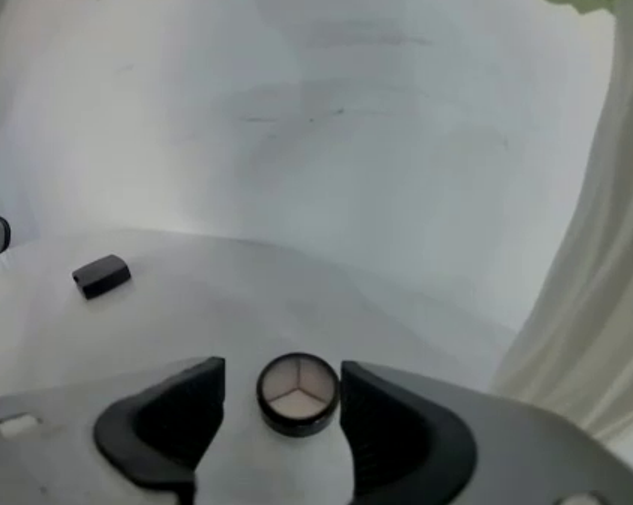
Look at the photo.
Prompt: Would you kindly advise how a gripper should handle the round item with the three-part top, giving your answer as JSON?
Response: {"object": "round compact with a three-part top", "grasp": "close the fingers gently on opposite sides of the rim", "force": "light", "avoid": "pressing on the top face", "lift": "slowly and kept level"}

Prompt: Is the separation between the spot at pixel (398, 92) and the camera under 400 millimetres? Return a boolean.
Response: True

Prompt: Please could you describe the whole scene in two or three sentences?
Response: The view looks past a grey gripper with two black fingers towards a whitish surface, with a pale, lightly marked backdrop behind it. A round black-rimmed compact with a top split into three pale sections sits near the fingertips, and a small black block lies further back on the left. Draped, cream-coloured fabric hangs along the right side, and a bit of something green shows in the top right corner.

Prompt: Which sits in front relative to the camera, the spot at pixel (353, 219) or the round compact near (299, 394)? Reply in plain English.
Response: The round compact near (299, 394).

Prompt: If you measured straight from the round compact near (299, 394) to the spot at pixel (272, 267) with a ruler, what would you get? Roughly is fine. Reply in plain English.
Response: The distance is about 177 millimetres.

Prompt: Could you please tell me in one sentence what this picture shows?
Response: A gripper with two black fingers is positioned around a small round black compact on a pale surface, with a small black block lying further back and a pale cloth hanging on the right.

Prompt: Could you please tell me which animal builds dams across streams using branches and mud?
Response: The beaver.

